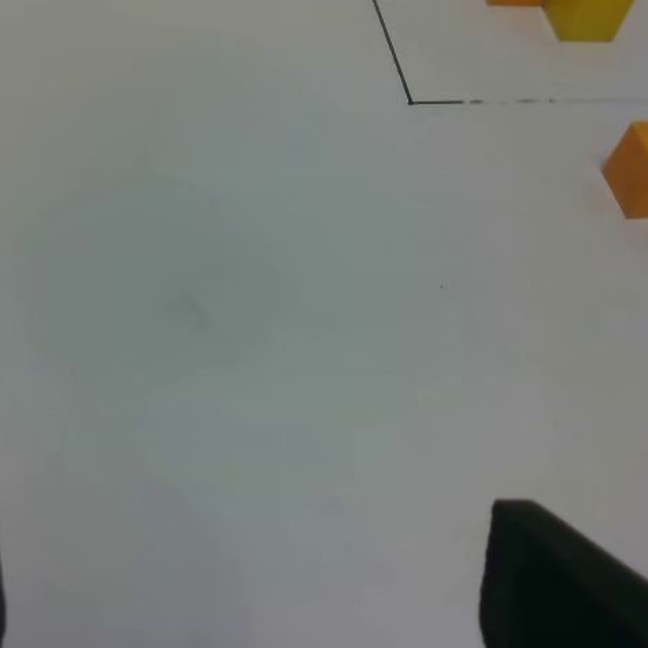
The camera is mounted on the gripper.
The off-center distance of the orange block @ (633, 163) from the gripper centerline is 22.5cm to the right.
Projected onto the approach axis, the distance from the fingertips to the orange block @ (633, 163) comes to 36.3cm.
